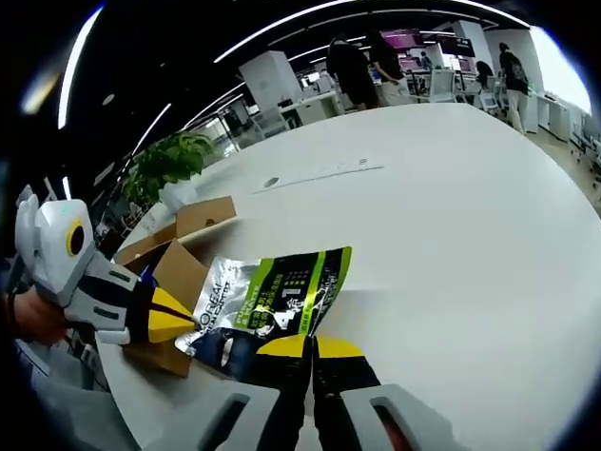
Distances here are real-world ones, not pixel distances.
Input: Now find how far point <259, 245> is from point <440, 365>.
Output: 0.270 m.
Input: Next: point <378, 132> or point <440, 365>, which is closer to the camera?
Output: Point <440, 365>.
Input: How far back from the lens is point <416, 336>?
Output: 0.119 m.
Input: How much distance separates the camera from point <436, 170>?
Output: 0.262 m.
Input: Can you tell how much farther the camera is from point <259, 245> than from point <148, 306>?
Output: 0.168 m.
Input: Give me the range from the camera to point <168, 207>.
Output: 0.682 m.
Input: What's the distance between point <168, 207> and point <378, 132>?
Output: 0.785 m.
